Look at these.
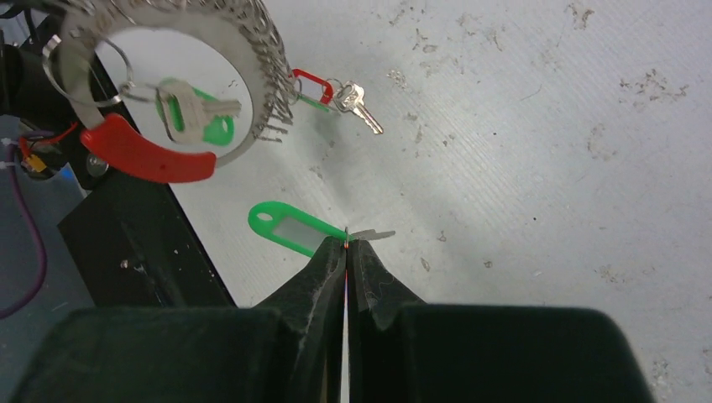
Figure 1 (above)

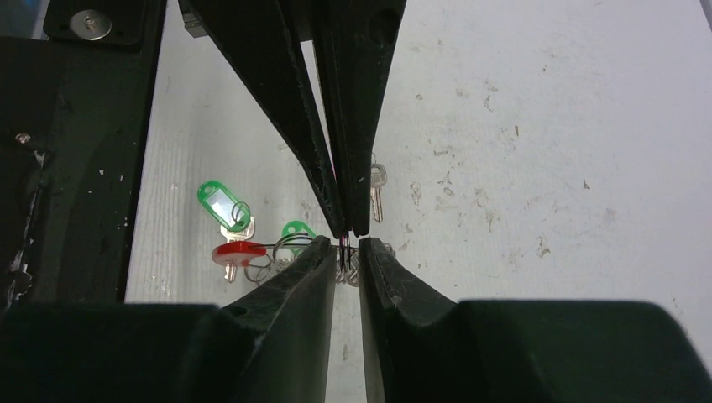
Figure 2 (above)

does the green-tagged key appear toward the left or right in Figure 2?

Left.

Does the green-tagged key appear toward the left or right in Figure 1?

Left.

